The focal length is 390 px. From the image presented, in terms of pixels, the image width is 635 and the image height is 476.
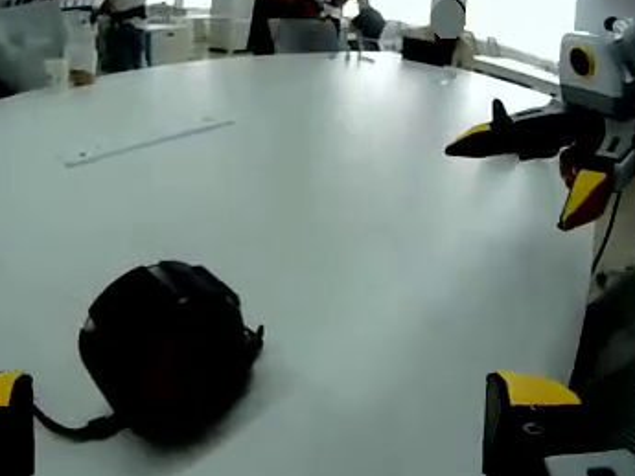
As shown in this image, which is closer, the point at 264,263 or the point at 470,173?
the point at 264,263

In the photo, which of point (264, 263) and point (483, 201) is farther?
point (483, 201)

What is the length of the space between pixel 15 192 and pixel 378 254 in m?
0.440

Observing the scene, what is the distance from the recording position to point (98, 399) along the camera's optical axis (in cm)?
19.9

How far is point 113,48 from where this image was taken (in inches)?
93.44

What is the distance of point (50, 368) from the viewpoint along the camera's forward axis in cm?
20.8

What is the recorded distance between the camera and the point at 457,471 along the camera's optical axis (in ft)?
0.635

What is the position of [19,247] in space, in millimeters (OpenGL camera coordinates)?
(-288, -17, -298)

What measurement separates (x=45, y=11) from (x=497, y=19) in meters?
5.442

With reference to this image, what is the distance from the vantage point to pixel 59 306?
0.833ft

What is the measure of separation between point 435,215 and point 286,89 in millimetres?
624

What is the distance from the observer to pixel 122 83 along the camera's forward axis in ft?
2.895

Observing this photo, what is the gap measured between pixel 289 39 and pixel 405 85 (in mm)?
648

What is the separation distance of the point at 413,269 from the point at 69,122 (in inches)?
25.79

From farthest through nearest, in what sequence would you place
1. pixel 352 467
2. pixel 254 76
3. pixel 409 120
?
pixel 254 76
pixel 409 120
pixel 352 467

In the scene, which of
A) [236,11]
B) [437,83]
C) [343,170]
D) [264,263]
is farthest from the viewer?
[236,11]

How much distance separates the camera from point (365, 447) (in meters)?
0.207

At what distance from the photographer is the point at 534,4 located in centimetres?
394.1

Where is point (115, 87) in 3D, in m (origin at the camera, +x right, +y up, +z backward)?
(-0.517, 0.384, -0.846)

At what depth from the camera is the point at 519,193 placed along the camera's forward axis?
53.9 cm

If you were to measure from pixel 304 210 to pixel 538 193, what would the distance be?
392mm

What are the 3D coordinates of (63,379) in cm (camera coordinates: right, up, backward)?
(-16.2, -9.9, -20.4)
